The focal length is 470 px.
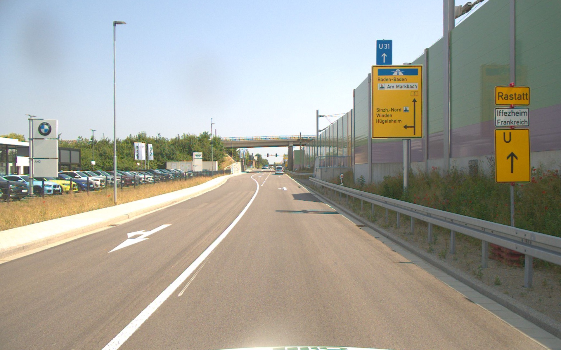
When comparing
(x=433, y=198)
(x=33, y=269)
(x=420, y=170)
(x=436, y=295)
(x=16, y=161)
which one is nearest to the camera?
(x=436, y=295)

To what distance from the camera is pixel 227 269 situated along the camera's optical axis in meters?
7.68

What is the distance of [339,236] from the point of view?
11669mm

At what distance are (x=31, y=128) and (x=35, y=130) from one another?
0.25m

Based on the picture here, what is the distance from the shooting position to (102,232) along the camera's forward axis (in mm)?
13353

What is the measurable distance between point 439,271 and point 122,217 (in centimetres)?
1185

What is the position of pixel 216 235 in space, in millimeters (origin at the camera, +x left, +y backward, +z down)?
(1686, -11579, 1492)

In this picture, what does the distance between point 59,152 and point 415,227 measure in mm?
24094

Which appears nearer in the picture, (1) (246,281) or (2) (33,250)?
(1) (246,281)

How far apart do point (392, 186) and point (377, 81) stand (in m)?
4.55

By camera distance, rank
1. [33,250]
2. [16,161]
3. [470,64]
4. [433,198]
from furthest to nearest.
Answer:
[16,161] > [470,64] > [433,198] > [33,250]

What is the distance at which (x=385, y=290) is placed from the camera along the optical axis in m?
6.39

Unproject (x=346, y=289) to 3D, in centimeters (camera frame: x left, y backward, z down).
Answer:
(-85, -648, 153)

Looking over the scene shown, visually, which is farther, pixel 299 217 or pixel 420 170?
pixel 420 170

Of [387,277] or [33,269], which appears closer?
[387,277]

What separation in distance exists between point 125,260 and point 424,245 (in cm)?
605

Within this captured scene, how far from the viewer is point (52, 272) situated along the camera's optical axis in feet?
25.3

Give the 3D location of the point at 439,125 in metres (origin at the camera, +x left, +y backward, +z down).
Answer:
(-6.20, -18.93, -1.79)

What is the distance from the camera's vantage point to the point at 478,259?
27.7 feet

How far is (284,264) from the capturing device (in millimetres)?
8216

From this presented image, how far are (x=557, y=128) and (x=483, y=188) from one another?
8.02 ft

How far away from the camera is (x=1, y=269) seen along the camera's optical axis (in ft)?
27.1

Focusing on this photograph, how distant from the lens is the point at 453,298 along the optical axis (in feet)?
20.0
